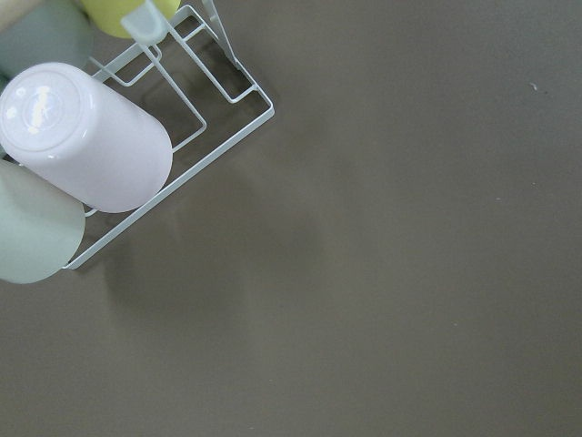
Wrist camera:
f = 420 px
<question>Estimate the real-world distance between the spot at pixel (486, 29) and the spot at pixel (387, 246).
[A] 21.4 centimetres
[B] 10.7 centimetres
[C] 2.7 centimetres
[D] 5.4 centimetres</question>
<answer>A</answer>
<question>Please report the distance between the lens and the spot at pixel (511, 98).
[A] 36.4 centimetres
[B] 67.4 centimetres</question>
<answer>A</answer>
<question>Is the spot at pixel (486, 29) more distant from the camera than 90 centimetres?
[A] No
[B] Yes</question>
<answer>A</answer>
